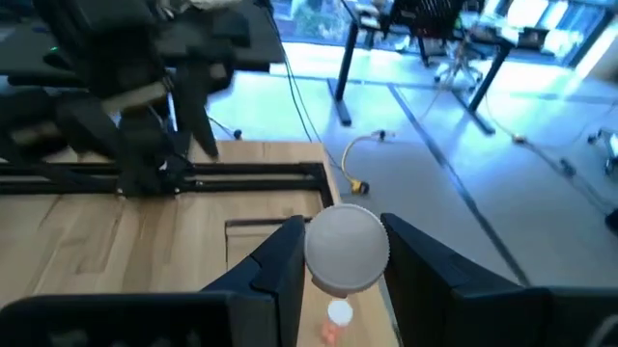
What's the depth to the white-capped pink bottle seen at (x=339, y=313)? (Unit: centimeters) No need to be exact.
32 cm
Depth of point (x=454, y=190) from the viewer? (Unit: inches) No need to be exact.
85 in
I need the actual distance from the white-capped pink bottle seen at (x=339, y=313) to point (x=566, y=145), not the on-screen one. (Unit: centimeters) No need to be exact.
349 cm
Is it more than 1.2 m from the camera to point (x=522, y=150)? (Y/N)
Y
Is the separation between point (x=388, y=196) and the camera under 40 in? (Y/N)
N
